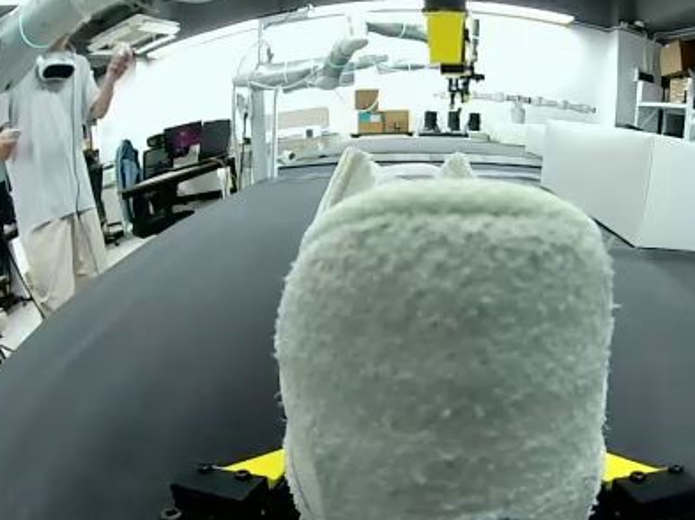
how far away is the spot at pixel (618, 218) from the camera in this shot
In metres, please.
0.379 m
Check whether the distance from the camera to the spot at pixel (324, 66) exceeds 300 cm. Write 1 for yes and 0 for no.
0
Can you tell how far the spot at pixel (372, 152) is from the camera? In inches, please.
57.0 in
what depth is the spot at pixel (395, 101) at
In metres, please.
4.089 m
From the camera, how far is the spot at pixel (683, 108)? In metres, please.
2.515 m
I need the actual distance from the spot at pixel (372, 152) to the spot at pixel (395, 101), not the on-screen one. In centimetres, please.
303.3 cm
